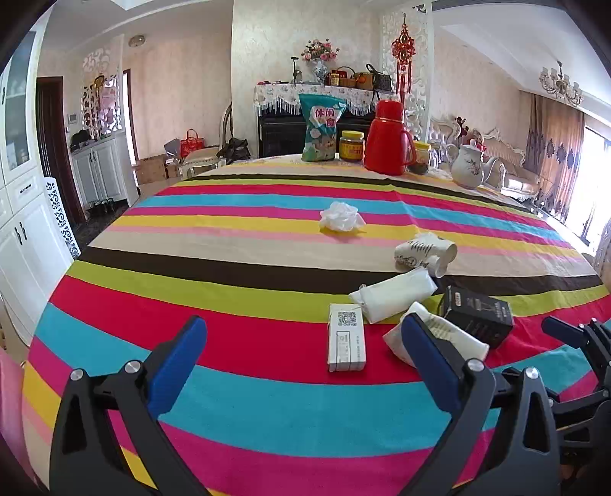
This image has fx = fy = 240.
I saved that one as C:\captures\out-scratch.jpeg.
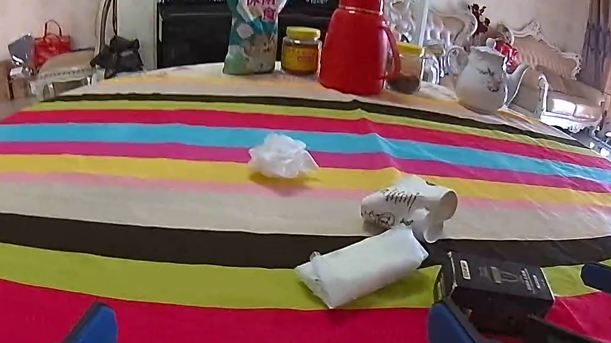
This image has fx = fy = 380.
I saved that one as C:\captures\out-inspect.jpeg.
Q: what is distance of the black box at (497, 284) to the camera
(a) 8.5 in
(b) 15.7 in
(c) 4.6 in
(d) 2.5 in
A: (a) 8.5 in
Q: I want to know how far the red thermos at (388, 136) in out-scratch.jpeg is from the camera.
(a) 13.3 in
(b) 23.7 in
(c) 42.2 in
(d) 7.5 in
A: (b) 23.7 in
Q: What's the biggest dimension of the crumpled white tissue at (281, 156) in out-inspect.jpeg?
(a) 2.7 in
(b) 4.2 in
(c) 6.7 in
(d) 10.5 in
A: (a) 2.7 in
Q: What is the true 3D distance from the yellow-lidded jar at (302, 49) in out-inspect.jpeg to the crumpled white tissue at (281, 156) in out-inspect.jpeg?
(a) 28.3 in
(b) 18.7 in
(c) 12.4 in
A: (b) 18.7 in
